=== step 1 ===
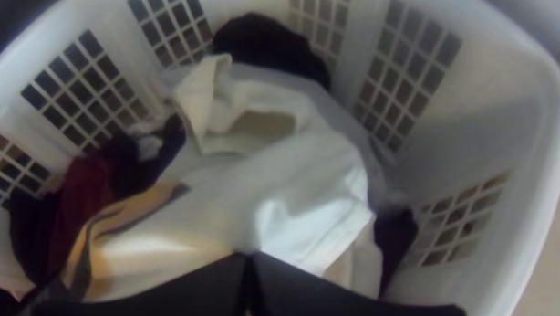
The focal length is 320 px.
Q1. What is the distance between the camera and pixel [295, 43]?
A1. Pixel [295, 43] sits about 36.1 cm away.

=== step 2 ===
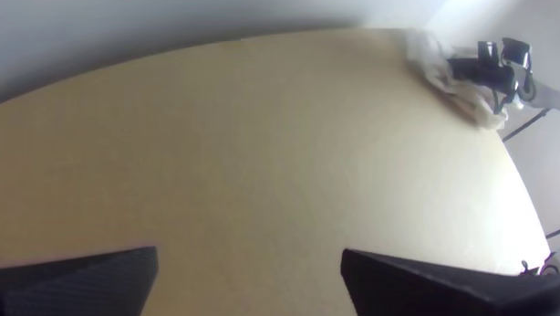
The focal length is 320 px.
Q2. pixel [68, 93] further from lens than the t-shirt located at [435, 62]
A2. No.

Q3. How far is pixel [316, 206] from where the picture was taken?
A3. About 40.5 cm from the camera.

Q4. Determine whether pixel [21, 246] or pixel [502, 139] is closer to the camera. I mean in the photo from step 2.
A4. It's pixel [21, 246].

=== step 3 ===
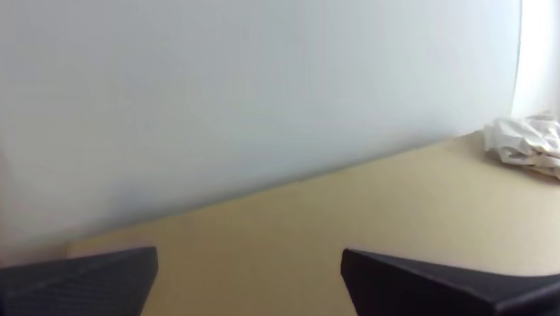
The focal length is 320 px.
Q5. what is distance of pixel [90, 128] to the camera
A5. About 54.9 cm.

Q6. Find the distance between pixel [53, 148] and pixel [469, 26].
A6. 114.6 cm

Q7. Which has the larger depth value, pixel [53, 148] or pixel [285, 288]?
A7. Pixel [53, 148] sits farther back.

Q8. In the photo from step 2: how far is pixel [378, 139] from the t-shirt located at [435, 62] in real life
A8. My estimate is 31.0 cm.

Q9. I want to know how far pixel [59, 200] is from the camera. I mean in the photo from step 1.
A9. About 29.3 cm from the camera.

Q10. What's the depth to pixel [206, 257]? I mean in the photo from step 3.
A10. 48.5 cm or so.

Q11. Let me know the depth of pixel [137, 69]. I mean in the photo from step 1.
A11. Close to 33.0 cm.

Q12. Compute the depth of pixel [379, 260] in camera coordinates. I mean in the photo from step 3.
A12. 8.4 cm or so.

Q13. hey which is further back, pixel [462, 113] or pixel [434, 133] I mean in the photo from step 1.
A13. Farther: pixel [434, 133]

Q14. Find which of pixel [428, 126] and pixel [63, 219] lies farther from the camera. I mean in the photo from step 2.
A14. pixel [428, 126]

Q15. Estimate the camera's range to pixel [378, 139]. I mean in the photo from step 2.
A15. 50.5 cm.

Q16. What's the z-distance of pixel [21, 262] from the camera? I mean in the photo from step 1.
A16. Estimated at 26.0 cm.

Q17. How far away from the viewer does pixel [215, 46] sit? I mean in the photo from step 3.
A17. Estimated at 57.9 cm.

